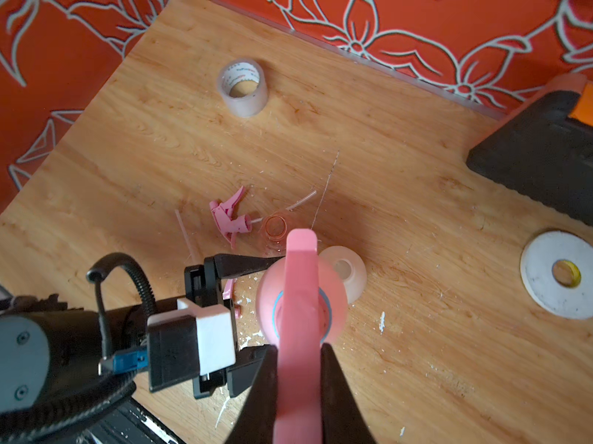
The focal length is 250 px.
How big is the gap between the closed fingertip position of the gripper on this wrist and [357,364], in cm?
34.9

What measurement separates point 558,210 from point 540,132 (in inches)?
8.43

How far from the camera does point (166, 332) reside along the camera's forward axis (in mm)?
148

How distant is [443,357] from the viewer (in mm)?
385

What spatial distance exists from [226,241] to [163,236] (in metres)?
0.120

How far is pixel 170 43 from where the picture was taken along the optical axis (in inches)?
22.54

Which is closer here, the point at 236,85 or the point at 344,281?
the point at 344,281

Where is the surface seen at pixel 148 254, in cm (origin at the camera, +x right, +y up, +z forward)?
(-27.1, -5.5, 46.2)

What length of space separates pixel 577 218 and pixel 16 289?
3.241 feet

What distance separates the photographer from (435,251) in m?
0.420

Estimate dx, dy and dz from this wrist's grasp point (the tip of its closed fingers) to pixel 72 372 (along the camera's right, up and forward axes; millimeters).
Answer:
(-150, -45, 72)

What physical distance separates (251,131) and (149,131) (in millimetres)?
218

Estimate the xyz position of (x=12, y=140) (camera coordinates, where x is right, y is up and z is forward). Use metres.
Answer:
(-0.582, 0.155, 0.512)

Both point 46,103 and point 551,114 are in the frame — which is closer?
point 551,114

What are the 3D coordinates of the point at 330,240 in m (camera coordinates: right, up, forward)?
(0.059, -0.030, 0.440)

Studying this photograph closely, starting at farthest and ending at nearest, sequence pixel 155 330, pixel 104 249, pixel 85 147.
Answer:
1. pixel 85 147
2. pixel 104 249
3. pixel 155 330

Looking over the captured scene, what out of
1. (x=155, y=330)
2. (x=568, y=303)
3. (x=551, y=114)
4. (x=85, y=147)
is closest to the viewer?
(x=155, y=330)

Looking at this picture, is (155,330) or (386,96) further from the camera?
(386,96)

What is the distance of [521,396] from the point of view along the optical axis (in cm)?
36.5

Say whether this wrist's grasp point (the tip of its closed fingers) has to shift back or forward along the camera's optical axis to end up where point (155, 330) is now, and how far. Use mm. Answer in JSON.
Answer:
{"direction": "forward", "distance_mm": 51}

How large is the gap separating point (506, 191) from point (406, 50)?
310 mm

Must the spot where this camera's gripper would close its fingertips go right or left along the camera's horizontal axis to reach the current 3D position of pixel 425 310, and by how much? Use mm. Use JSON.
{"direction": "right", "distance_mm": 206}

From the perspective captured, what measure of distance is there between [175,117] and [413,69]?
505mm

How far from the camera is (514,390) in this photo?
1.206 ft

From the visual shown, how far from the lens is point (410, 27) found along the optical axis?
44.1 centimetres

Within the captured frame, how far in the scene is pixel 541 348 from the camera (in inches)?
14.81

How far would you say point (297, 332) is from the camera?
8.4 centimetres
